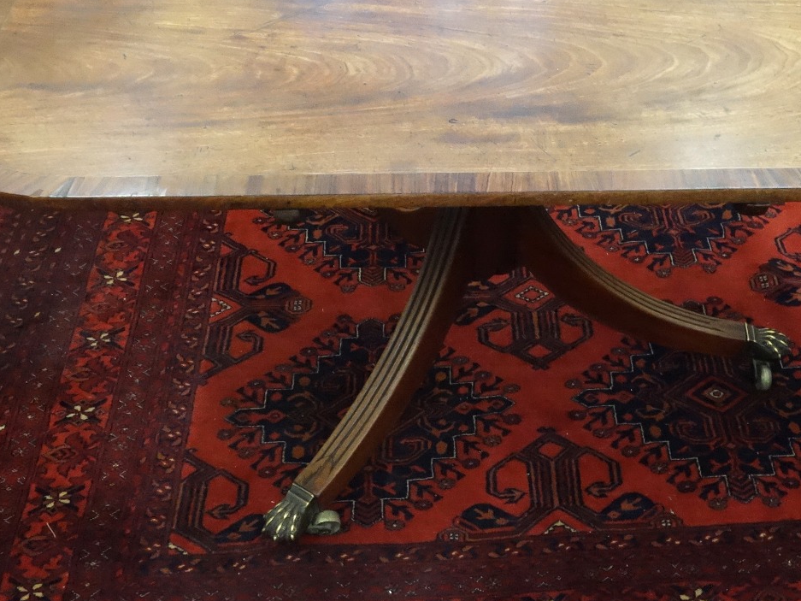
How far is the table pedestal at x=438, y=308 from me, looking through this camera?
Options: 2.0 m | 1.2 m | 0.7 m
Answer:
2.0 m
How far is the wooden furniture piece at x=491, y=63 from me, looking through this camera?
Options: 3.1 m | 1.7 m
Answer:
1.7 m
